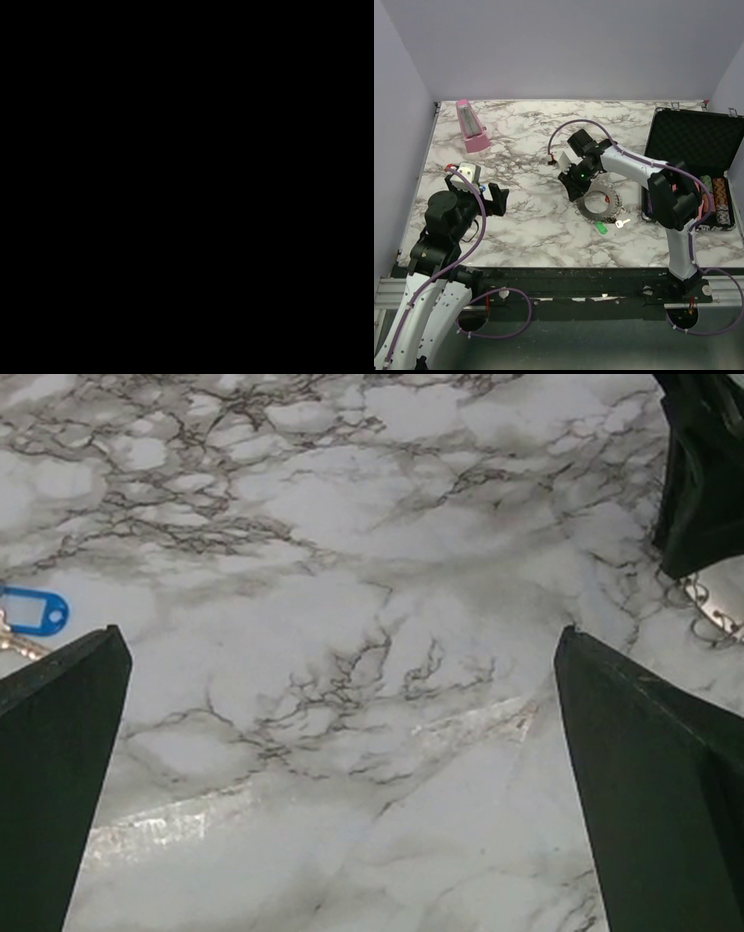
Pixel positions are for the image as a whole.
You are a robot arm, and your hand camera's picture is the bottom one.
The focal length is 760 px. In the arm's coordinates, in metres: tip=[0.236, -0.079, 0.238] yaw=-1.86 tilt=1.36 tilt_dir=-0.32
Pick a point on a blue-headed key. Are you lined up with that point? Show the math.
Blue-headed key: at (16, 618)
Going straight down, the gripper lands at: (296, 822)
Error right in the image ≈ -0.140 m
Error up in the image ≈ 0.093 m
Image right, in the arm's axes = (cos(yaw), sin(yaw)) = (cos(-1.86), sin(-1.86)) = (-0.285, -0.958)
Image up, in the arm's axes = (-sin(yaw), cos(yaw)) = (0.958, -0.285)
Move = error right × image right + error up × image up = -0.140 × (-0.285, -0.958) + 0.093 × (0.958, -0.285) = (0.129, 0.108) m
Goal = tip + move = (0.236, -0.079) + (0.129, 0.108) = (0.365, 0.029) m
Length of the move = √(0.129² + 0.108²) = 0.168 m
Lined up (within 0.02 m)? 0.168 ≥ 0.02, so no
